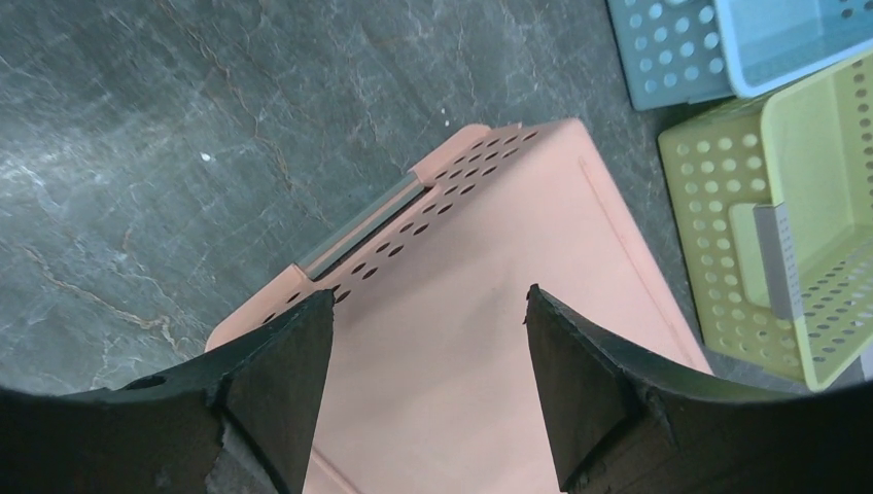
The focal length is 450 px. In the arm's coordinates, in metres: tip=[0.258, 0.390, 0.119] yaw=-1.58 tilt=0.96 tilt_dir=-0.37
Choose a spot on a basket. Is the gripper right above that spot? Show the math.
Basket: pixel (768, 160)
Spot straight below the gripper: (404, 291)
Gap right in the image ≈ 0.235 m
Gap up in the image ≈ 0.069 m
Image right, in the arm's axes = (cos(yaw), sin(yaw)) = (cos(-1.58), sin(-1.58)) = (-0.009, -1.000)
Image up, in the arm's axes = (-sin(yaw), cos(yaw)) = (1.000, -0.009)
Move = gap right × image right + gap up × image up = 0.235 × (-0.009, -1.000) + 0.069 × (1.000, -0.009) = (0.067, -0.236) m
New position = tip + move = (0.258, 0.390) + (0.067, -0.236) = (0.325, 0.154) m
Distance to move = √(0.067² + (-0.236)²) = 0.245 m
Lined up (within 0.02 m)? 0.245 ≥ 0.02, so no
